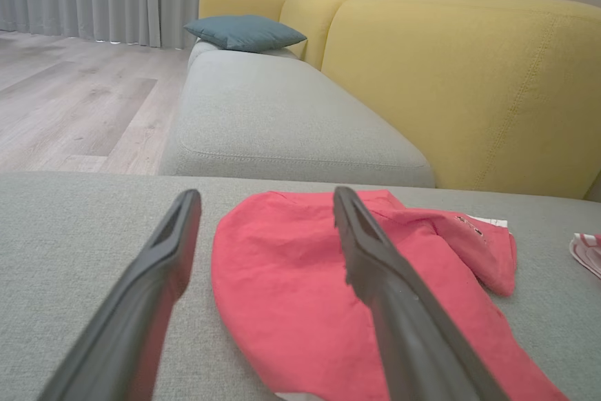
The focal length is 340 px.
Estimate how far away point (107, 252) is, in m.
0.296
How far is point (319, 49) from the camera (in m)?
1.649
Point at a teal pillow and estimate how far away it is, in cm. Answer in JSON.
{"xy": [238, 32], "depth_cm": 161.6}
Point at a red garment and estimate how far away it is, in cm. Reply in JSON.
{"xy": [296, 317], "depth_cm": 21.4}
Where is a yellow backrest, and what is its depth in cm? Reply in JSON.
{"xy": [504, 77], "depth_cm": 60.3}
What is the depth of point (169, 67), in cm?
271.1
